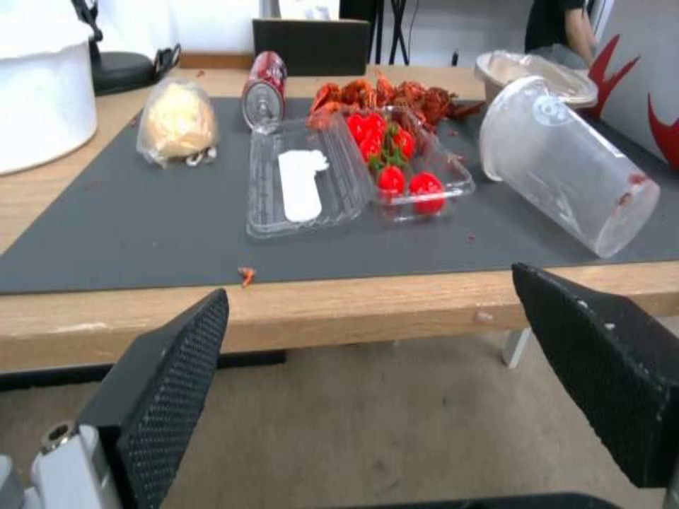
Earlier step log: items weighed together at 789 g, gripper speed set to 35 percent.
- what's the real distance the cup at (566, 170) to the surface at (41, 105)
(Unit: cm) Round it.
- around 51 cm
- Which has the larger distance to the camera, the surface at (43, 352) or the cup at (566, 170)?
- the cup at (566, 170)
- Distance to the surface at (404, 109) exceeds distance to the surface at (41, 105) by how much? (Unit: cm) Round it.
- around 11 cm
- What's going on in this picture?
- A gripper's two dark fingers face a wooden table with a grey mat, holding an open clear container of small red tomatoes, a red and silver can, a tipped-over clear plastic cup, a pile of reddish crayfish-like food scraps and a bagged item.
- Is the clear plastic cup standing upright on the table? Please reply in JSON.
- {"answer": "no"}
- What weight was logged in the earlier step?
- 789 g
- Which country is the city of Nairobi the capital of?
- Nairobi is the capital of Kenya.
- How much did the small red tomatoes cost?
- Can't tell from the photo.
